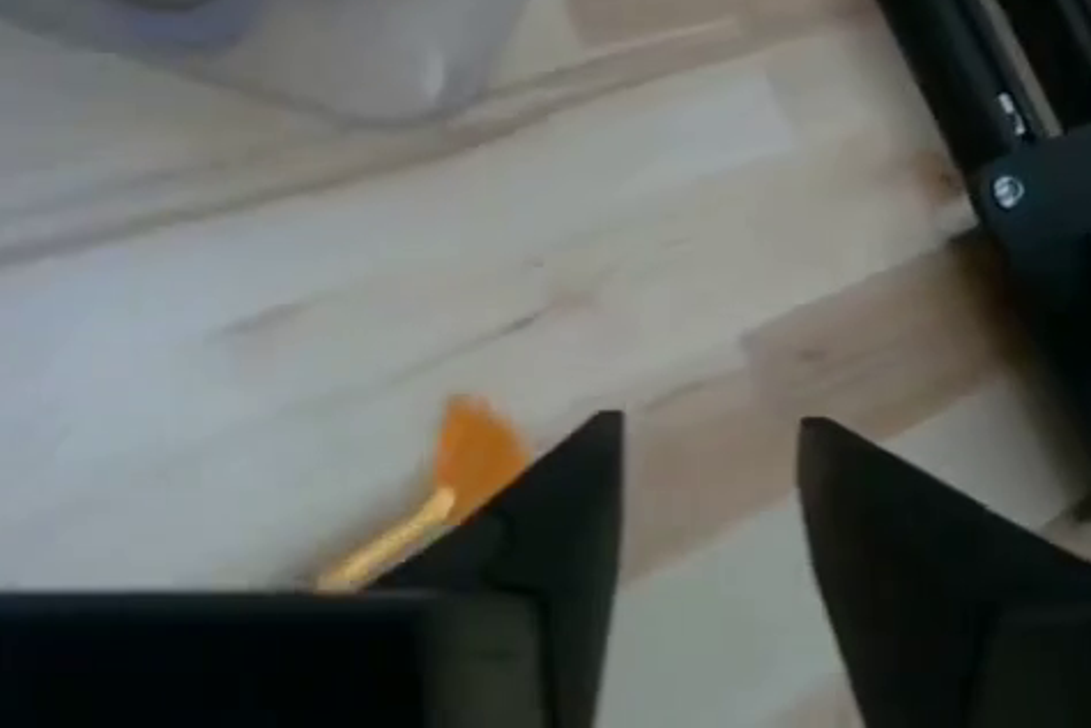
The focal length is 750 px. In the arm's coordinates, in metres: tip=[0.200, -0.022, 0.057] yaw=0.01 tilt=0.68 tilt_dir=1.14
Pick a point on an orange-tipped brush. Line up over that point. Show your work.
Orange-tipped brush: at (484, 450)
Spot straight below the gripper: (586, 468)
Offset right in the image ≈ -0.024 m
Offset up in the image ≈ 0.004 m
Image right, in the arm's axes = (cos(yaw), sin(yaw)) = (cos(0.01), sin(0.01)) = (1.000, 0.010)
Image up, in the arm's axes = (-sin(yaw), cos(yaw)) = (-0.010, 1.000)
Move = offset right × image right + offset up × image up = -0.024 × (1.000, 0.010) + 0.004 × (-0.010, 1.000) = (-0.024, 0.004) m
Target = tip + move = (0.200, -0.022) + (-0.024, 0.004) = (0.176, -0.018) m
Distance to move = √((-0.024)² + 0.004²) = 0.024 m
Lined up already (within 0.02 m)? 0.024 ≥ 0.02, so no
